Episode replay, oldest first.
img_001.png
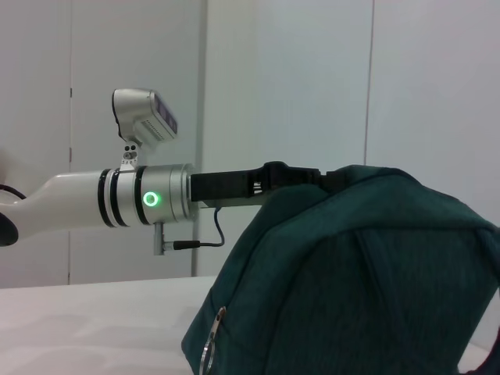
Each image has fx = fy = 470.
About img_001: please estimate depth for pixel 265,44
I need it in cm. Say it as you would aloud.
ninety-eight centimetres

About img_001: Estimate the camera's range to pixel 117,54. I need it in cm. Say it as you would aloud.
one hundred twenty-nine centimetres

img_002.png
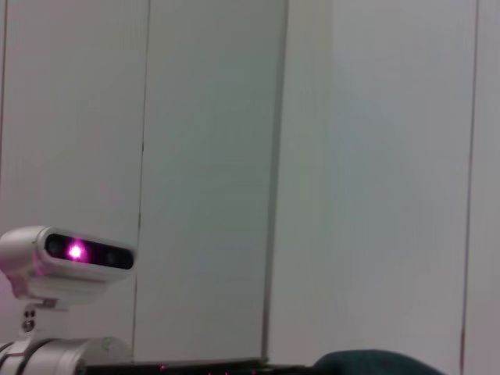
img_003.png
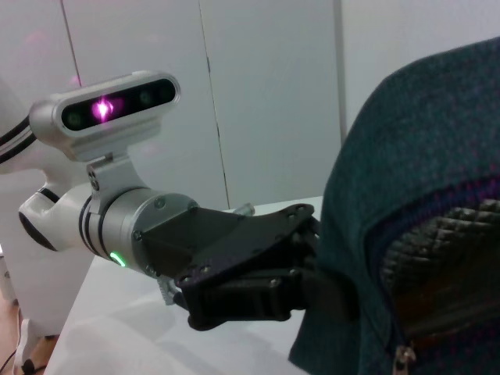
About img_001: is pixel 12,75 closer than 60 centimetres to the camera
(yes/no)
no

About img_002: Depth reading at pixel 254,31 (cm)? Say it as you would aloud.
one hundred twenty-one centimetres

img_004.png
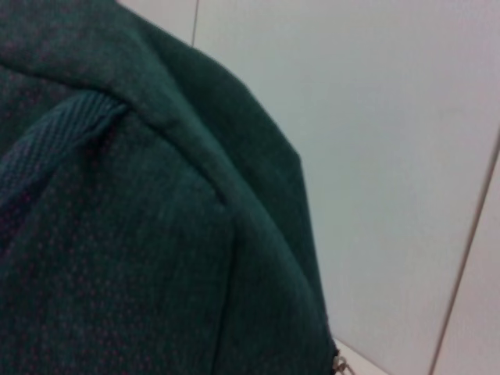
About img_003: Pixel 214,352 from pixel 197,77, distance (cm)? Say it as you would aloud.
one hundred two centimetres

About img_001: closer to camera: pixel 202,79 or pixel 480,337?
pixel 480,337

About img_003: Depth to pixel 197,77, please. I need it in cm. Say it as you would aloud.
one hundred thirty-one centimetres

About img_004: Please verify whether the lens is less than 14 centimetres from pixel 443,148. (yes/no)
no

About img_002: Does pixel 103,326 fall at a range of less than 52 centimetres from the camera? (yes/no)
no

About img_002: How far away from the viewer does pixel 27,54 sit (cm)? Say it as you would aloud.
one hundred fifteen centimetres

